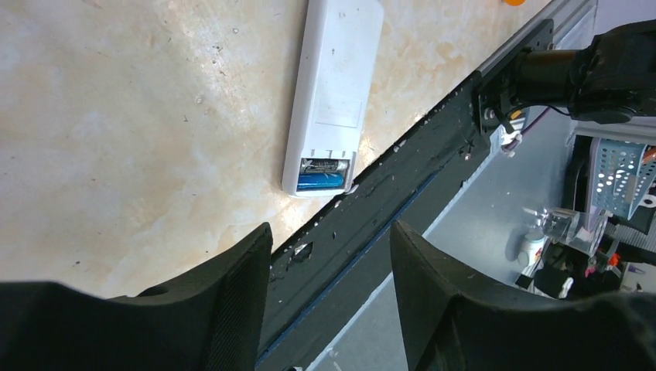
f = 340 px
[request] After a 9 cm push forward along its pointing axis, is the end effector still shy of the blue battery?
[reply] no
[request] Left or right: which way must the jaws travel to line up with the blue battery?
[reply] left
